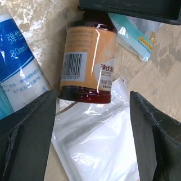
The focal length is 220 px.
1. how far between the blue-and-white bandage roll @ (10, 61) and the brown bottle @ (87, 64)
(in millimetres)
approx 54 millimetres
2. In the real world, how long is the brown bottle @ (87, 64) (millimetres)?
Around 75 millimetres long.
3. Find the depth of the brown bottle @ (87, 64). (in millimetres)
167 millimetres, roughly.
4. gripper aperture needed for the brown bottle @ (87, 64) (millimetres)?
Best guess: 40 millimetres.
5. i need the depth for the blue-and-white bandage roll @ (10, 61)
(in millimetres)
Close to 147 millimetres.
